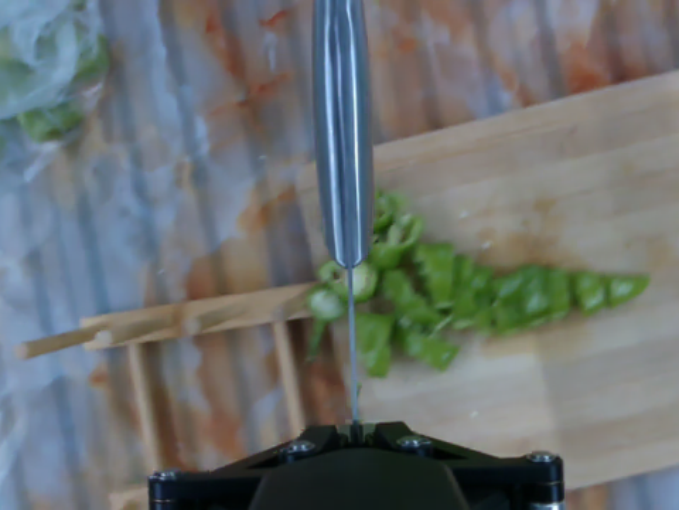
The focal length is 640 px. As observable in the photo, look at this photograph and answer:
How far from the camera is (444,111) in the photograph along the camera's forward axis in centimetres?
41.8

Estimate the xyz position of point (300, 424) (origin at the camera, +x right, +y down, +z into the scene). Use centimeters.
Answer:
(-2.5, 11.0, 41.6)

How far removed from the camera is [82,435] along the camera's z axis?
43.7 centimetres

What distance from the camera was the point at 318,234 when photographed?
408mm

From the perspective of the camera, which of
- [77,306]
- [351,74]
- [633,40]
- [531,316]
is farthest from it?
[77,306]

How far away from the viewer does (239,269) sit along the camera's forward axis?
42.9cm

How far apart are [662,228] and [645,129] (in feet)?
0.203

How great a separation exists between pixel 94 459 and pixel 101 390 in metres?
0.047

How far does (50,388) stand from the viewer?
440 mm

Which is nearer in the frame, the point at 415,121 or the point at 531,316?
the point at 531,316

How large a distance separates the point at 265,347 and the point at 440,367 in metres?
0.117

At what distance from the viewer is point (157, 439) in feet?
1.403

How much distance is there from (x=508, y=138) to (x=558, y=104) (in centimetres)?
3.7

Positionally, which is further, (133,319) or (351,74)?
(133,319)

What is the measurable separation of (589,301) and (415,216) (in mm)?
117

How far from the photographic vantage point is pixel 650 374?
0.387 meters

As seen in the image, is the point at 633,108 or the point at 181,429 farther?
the point at 181,429

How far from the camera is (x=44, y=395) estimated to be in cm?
44.0

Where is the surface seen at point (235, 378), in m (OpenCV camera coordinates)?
(-0.069, 0.082, 0.427)

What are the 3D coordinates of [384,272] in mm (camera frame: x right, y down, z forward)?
(28, 11, 393)

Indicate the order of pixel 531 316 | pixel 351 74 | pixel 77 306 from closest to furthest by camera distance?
pixel 351 74 < pixel 531 316 < pixel 77 306

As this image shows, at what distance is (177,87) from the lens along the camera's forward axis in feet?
1.427

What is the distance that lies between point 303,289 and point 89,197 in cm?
16.0
